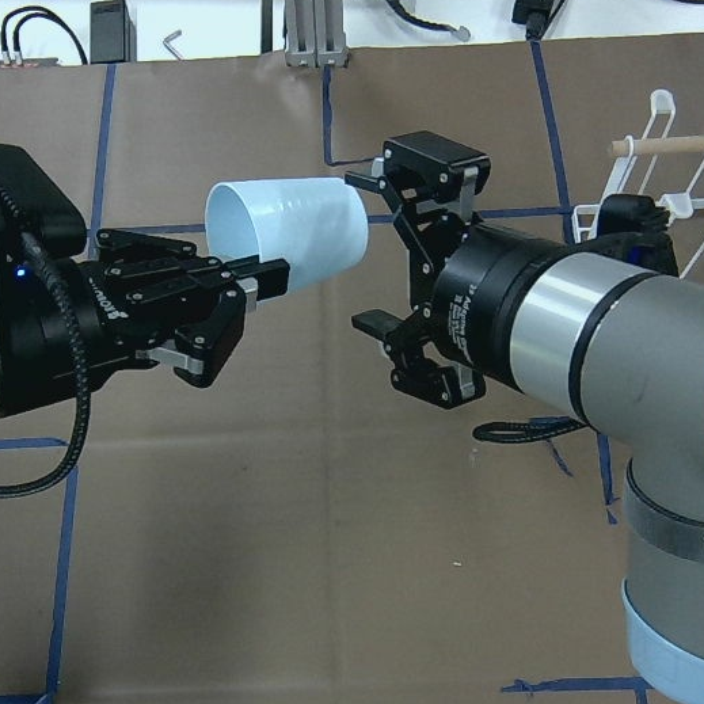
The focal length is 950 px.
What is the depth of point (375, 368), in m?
0.91
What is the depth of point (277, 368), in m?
0.91
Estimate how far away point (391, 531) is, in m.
0.84
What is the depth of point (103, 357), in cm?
47.9
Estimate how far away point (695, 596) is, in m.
0.41
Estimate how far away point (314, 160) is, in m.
1.02
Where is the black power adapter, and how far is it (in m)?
(111, 33), 1.202 m
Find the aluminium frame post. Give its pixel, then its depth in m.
(312, 18), 1.006 m
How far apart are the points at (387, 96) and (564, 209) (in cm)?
24.0
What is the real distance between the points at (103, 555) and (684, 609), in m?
0.56
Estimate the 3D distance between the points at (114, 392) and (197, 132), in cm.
32.7
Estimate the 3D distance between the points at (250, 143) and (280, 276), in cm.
53.8
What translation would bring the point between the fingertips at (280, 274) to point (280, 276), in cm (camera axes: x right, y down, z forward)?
0.1, 0.3, -1.5
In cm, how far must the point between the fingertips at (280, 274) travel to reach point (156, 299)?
9.5
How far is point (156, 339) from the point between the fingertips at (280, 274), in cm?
10.9
